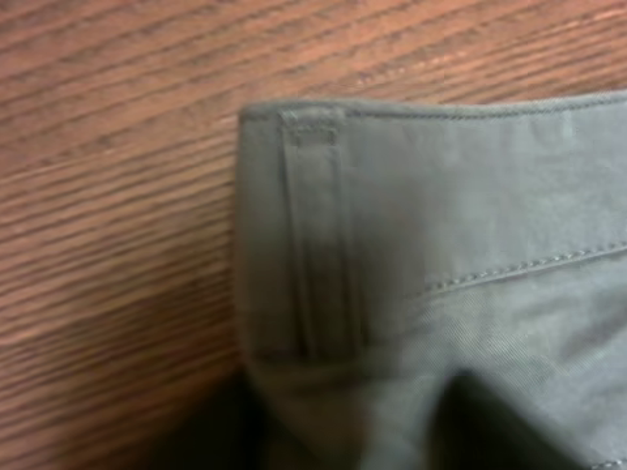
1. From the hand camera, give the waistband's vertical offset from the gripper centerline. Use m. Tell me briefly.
Looks like 0.033 metres up.
